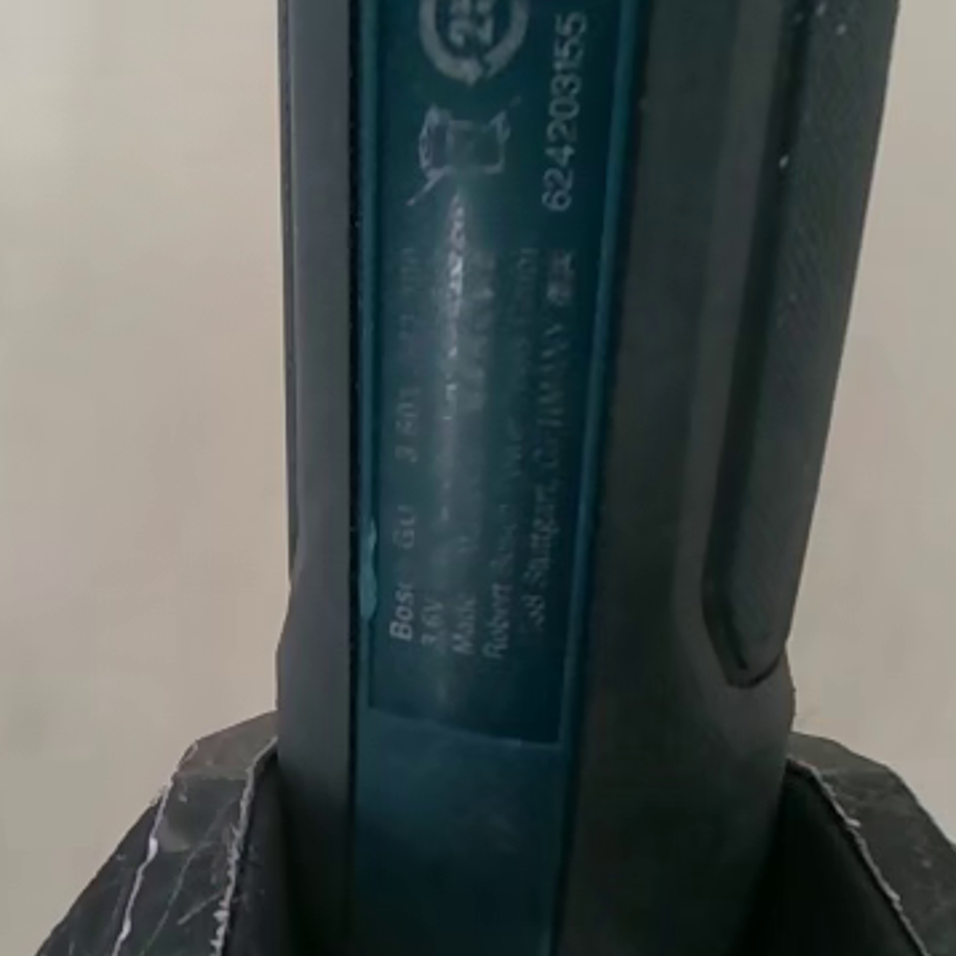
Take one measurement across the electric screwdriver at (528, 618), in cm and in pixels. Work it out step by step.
Real size ≈ 3.3 cm
Edges: (287, 618), (789, 620)
Size in the image = √((789 - 287)² + (620 - 618)²) = 502 px
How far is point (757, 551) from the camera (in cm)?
6.4
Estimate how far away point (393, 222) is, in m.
0.059
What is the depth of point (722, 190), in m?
0.057
